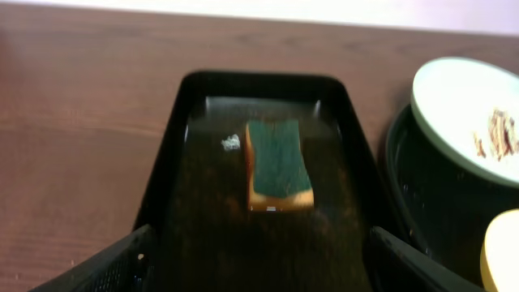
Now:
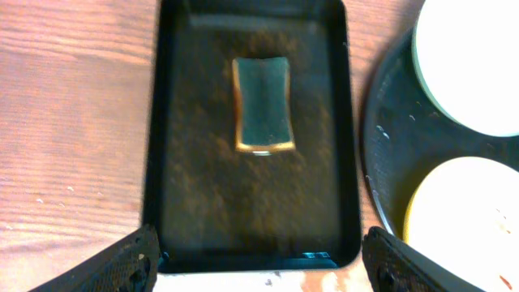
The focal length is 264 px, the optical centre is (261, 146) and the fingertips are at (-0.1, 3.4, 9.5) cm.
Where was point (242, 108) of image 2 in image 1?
[255, 161]
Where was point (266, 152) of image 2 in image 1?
[283, 208]
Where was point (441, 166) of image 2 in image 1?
[496, 220]
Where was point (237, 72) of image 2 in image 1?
[248, 132]
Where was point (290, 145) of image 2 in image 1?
[311, 199]
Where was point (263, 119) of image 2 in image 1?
[278, 169]
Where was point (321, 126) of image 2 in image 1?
[340, 186]
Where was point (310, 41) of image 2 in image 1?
[317, 117]
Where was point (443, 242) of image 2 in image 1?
out of view
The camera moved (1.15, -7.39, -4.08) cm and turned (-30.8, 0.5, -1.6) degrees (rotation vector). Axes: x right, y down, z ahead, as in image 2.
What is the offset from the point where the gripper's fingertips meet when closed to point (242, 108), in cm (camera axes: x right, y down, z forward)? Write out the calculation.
Match in image 1: (255, 161)
Lens distortion: small
Corrected for the turn = (255, 161) rotated by (30.8, -0.5, 1.6) degrees = (253, 8)
Parallax in y = 8 − 108 = -100 px
Pixels from centre = 8 − 146 = -138 px
Depth = (focal length × move down − pixels from centre × move ahead) / parallax = (264 × (-7.39) − (-138) × (-4.08)) / (-100) = (-1950.96 − 563.04) / (-100) = -2514 / (-100) = 25.1 cm
Right of the camera = (x − centre x) × depth / focal length = (242 − 261) × 25.1 / 264 = -1.8 cm
Down from the camera = (y − centre y) × depth / focal length = (108 − 146) × 25.1 / 264 = -3.6 cm
From the fingertips = (right, down, depth) − fingertips = (-1.8, -3.6, 25.1) − (-0.1, 3.4, 9.5) = (-1.7, -7.0, 15.6) cm
Between the fingers? no
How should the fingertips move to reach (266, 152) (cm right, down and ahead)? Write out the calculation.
Match in image 1: (283, 208)
Lens distortion: small
Corrected for the turn = (283, 208) rotated by (30.8, -0.5, 1.6) degrees = (281, 63)
Parallax in y = 63 − 152 = -89 px
Pixels from centre = 63 − 146 = -83 px
Depth = (focal length × move down − pixels from centre × move ahead) / parallax = (264 × (-7.39) − (-83) × (-4.08)) / (-89) = (-1950.96 − 338.64) / (-89) = -2289.6 / (-89) = 25.7 cm
Right of the camera = (x − centre x) × depth / focal length = (266 − 261) × 25.7 / 264 = 0.5 cm
Down from the camera = (y − centre y) × depth / focal length = (152 − 146) × 25.7 / 264 = 0.6 cm
From the fingertips = (right, down, depth) − fingertips = (0.5, 0.6, 25.7) − (-0.1, 3.4, 9.5) = (0.6, -2.8, 16.2) cm
Between the fingers? no
